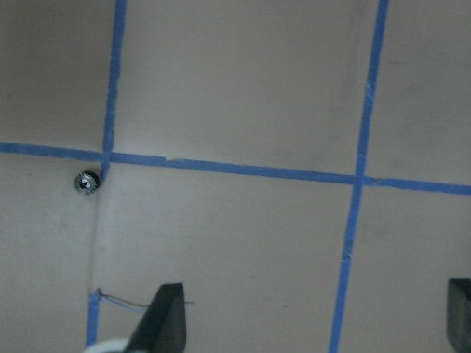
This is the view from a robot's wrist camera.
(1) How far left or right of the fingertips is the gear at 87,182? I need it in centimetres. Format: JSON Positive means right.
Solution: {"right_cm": -19.7}
